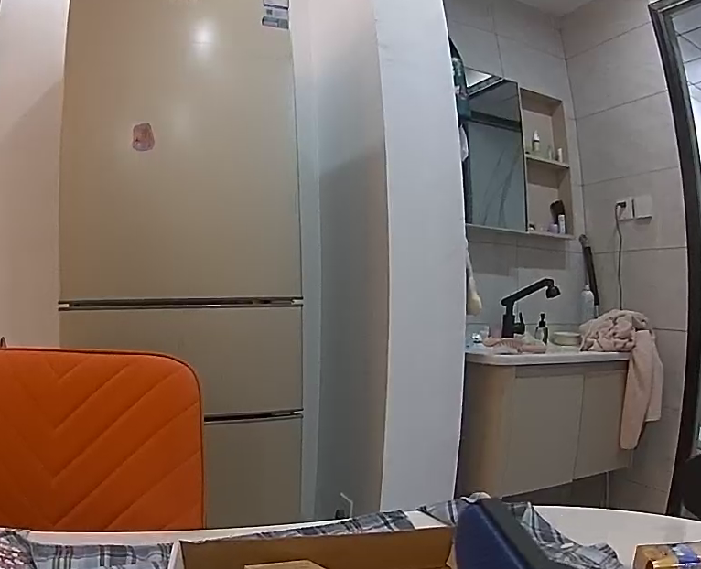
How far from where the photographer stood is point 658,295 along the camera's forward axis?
6.343ft

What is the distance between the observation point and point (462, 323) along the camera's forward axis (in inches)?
58.62

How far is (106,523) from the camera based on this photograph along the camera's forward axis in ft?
1.75

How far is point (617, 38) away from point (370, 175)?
1.47 metres

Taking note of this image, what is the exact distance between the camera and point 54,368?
0.59 metres

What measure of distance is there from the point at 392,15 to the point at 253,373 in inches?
40.95

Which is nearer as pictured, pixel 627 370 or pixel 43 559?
pixel 43 559

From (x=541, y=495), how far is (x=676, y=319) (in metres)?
0.87

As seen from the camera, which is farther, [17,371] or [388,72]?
[388,72]

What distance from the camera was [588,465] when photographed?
1.71 meters

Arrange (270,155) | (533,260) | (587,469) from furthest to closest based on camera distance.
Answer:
(533,260), (587,469), (270,155)

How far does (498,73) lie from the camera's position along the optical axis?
2.15 meters

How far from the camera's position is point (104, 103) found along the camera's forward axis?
3.491 feet

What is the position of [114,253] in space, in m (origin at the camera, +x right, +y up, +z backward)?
(-0.470, 0.067, -1.062)

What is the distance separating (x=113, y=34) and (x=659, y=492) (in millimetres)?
2273

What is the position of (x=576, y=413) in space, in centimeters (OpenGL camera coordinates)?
(73.8, -38.1, -166.1)

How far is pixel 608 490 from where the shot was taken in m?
2.02

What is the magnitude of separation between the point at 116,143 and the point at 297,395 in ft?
2.20

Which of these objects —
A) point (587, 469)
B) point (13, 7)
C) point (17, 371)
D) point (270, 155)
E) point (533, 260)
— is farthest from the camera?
point (533, 260)

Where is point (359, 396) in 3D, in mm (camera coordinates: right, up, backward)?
(28, -304, -1525)

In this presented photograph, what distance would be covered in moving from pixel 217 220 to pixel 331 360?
2.310ft

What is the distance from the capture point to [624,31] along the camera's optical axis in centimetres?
200.6

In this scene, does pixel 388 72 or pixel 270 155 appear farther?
pixel 388 72
